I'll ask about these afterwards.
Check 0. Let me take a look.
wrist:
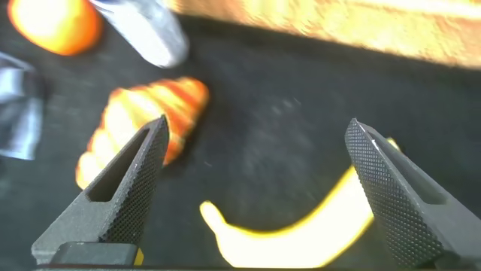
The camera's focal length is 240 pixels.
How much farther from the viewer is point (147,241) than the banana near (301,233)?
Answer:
3.9 cm
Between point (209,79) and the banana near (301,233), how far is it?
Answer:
17.8 cm
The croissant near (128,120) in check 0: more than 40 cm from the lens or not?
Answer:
no
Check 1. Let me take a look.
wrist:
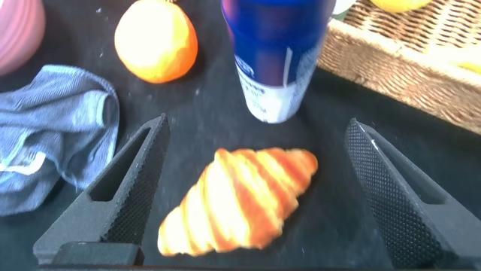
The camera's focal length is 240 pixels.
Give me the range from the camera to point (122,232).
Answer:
7.6 cm
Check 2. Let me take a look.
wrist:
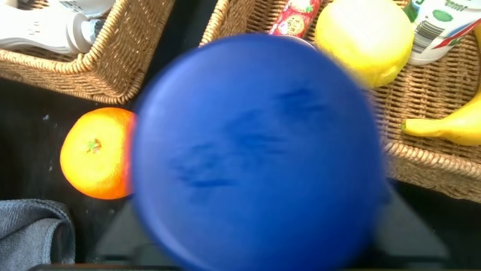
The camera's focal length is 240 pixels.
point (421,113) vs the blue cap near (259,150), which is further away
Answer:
point (421,113)
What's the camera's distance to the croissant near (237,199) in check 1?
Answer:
18.6 cm
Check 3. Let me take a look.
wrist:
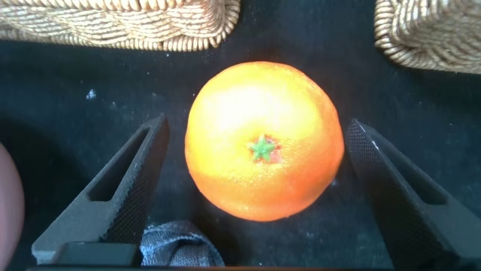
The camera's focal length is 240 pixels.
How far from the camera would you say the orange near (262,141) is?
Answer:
9.3 cm
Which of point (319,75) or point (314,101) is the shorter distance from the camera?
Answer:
point (314,101)
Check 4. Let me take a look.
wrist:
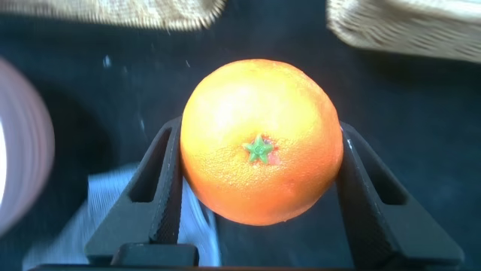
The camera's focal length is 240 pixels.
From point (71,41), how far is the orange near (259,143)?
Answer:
18.8 cm
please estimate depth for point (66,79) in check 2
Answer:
21.3 cm
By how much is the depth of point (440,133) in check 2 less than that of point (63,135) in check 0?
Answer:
8.6 cm
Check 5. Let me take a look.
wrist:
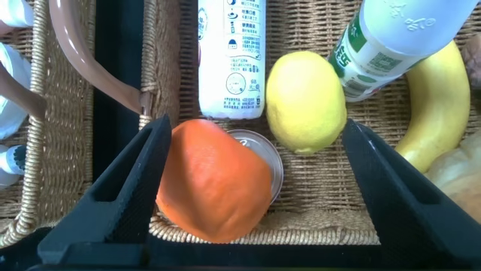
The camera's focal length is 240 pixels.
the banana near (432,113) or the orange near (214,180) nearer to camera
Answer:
the orange
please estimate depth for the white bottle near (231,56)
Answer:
16.2 cm
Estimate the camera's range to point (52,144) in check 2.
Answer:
23.9 cm
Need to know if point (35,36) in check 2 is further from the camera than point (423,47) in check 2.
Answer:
yes
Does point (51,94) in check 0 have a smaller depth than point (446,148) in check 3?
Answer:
no
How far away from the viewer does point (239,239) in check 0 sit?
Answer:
21.5 cm
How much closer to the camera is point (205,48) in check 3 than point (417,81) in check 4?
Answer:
4.2 cm
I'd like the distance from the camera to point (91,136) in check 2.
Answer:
18.3 cm
